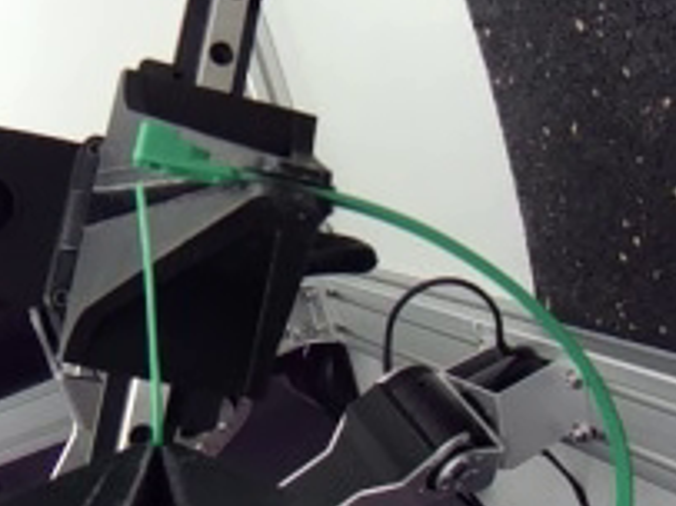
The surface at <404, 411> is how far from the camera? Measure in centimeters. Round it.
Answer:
46cm
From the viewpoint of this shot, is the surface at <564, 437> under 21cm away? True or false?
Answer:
false
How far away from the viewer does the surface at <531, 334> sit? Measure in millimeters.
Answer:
517mm
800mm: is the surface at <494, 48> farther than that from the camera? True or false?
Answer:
false
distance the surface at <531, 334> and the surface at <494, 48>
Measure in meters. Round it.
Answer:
0.19m
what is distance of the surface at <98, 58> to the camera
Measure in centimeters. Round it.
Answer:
75cm
